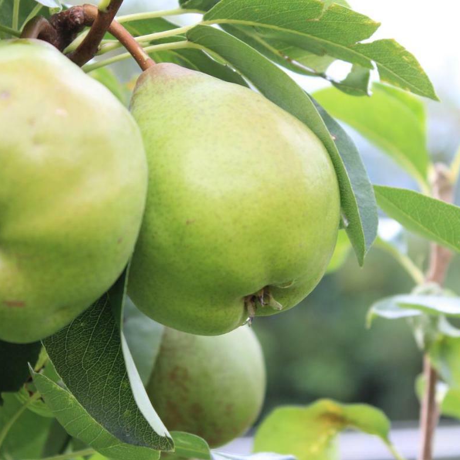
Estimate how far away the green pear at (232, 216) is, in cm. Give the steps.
Opposite edges: (198, 71), (200, 335)
Physical size ≈ 7.3 cm
Apparent size = sqrt((200 - 198)^2 + (335 - 71)^2) = 264 px
Focal length ≈ 2500 px
Depth = focal length * physical size / apparent size = 2500 * 7.3 / 264 = 69.1 cm
